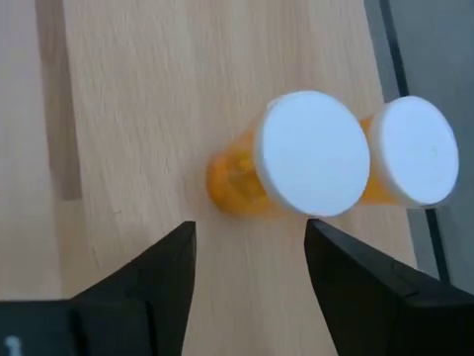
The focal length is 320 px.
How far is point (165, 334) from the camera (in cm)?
7.2
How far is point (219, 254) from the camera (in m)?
0.161
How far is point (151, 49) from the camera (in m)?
0.164
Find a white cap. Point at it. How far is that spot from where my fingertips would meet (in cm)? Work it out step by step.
Where the fingertips would meet: pixel (252, 235), depth: about 10.9 cm
White cap: pixel (311, 154), depth: about 11.0 cm
Ahead = object depth - fingertip depth = 11.0 - 10.9 = 0.1 cm
Right of the fingertips: about 2.0 cm
Down from the fingertips: about -2.7 cm
Straight-line distance = sqrt(ahead^2 + right^2 + down^2) = sqrt(0.1^2 + 2.0^2 + (-2.7)^2) = 3.4 cm
